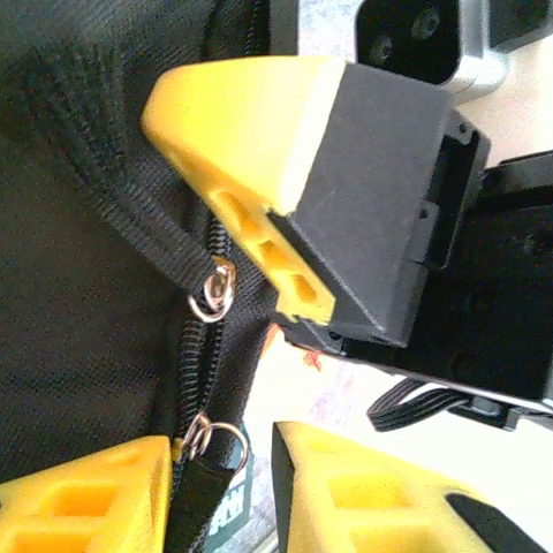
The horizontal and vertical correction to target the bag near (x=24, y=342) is 4.1cm left and 1.9cm up.
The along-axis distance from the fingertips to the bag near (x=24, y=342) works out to 0.8cm.
